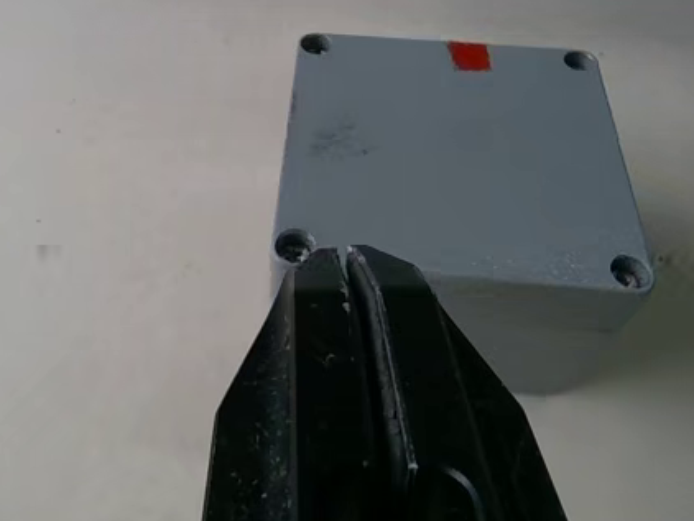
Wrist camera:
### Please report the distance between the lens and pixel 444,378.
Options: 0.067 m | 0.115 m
0.067 m

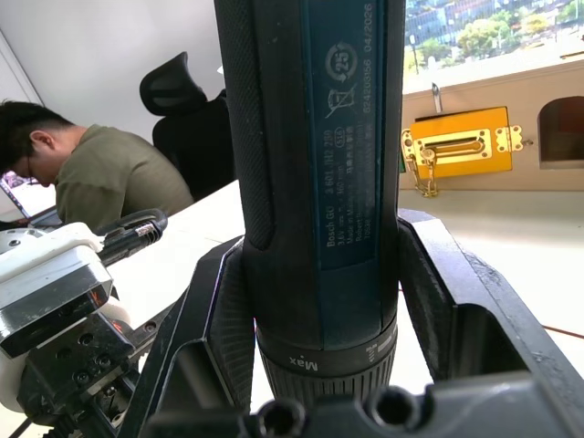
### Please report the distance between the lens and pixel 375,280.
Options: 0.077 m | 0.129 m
0.077 m

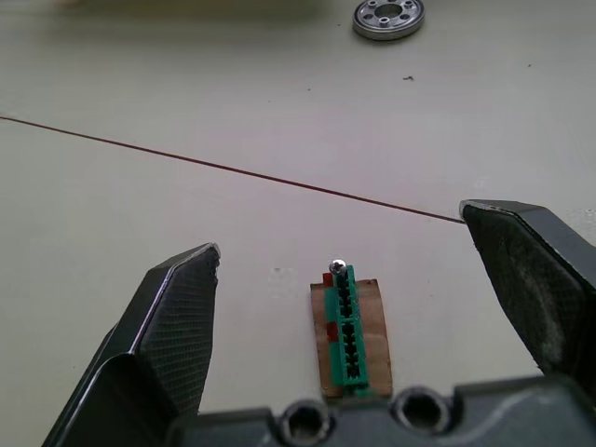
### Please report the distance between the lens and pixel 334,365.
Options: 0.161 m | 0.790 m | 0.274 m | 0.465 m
0.161 m

